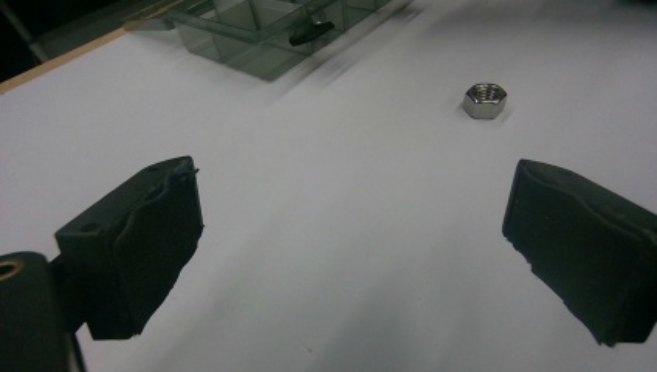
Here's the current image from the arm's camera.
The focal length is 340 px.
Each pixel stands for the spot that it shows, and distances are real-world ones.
Straight-line distance, the point at (x=134, y=208) to the point at (x=157, y=39): 37 cm.
Straight-line distance, the point at (x=85, y=357) to the point at (x=575, y=101): 29 cm.
Straight-line distance, the point at (x=598, y=70) to the point at (x=623, y=206): 22 cm.
As far as I can tell, the point at (x=598, y=70) is 22 cm from the camera.
From where the picture was taken, the point at (x=85, y=357) is about 14 cm away.
The point at (x=157, y=39) lies at roughly 37 cm from the camera.
